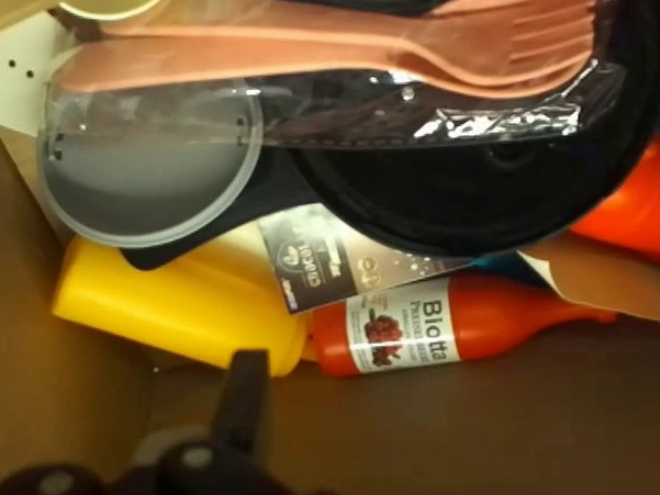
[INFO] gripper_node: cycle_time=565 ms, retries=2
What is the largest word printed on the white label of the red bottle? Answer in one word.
Biotta

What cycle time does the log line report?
The log line reports a cycle time of 565 ms.

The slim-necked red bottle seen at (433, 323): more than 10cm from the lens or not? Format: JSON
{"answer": true}

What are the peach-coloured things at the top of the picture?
They are forks in a clear plastic wrapper.

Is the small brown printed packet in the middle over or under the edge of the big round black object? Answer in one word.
Under

